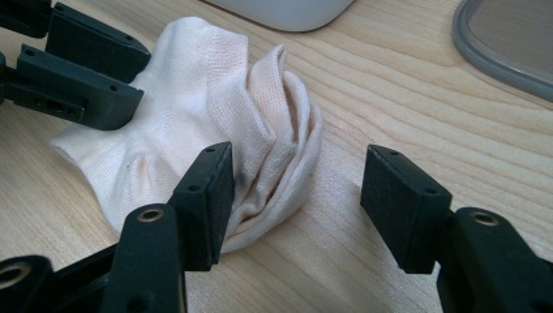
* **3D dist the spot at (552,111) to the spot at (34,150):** 9.2 inches
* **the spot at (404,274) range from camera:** 3.7 inches
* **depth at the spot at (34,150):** 5.2 inches
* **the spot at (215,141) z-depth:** 3.8 inches
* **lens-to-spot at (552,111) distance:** 4.8 inches
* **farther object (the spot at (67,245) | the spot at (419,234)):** The spot at (67,245)
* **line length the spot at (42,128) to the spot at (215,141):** 4.0 inches
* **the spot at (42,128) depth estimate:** 5.4 inches
